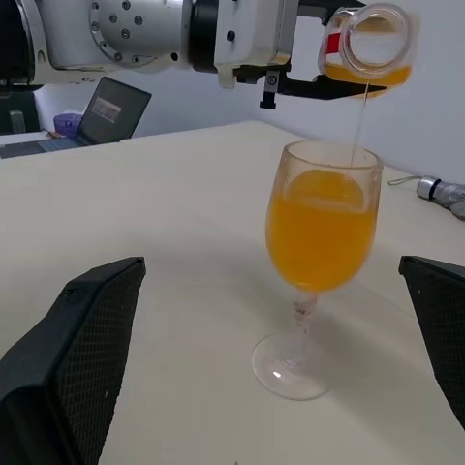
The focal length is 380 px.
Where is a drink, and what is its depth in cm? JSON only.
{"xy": [320, 220], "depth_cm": 21.9}
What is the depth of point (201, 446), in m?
0.23
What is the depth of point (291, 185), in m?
0.23
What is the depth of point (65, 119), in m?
1.21
